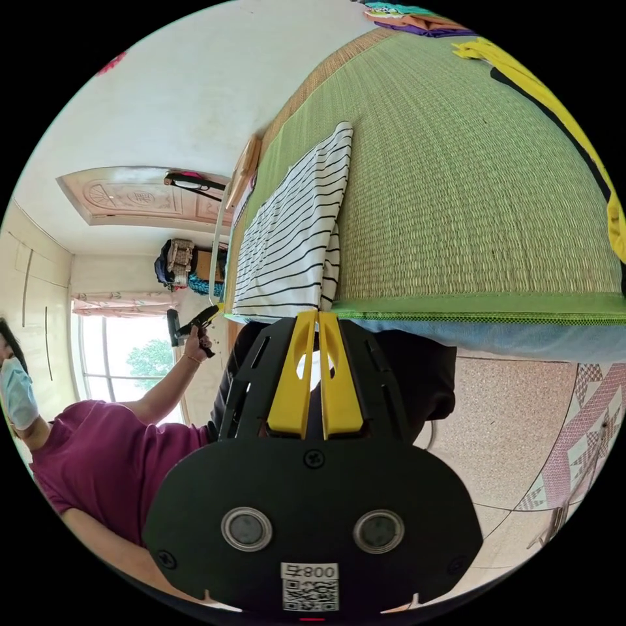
the point at (199,223) distance to camera: 197.0 centimeters
the point at (192,255) depth value: 226.9 centimeters
the point at (456,409) camera range: 57.2 centimeters
the point at (199,223) distance from the point at (192,255): 51.6 centimeters
larger camera distance the point at (195,384) or the point at (400,274): The point at (195,384)
point-to-point distance the point at (437,246)–the point at (456,409): 77.3 centimeters
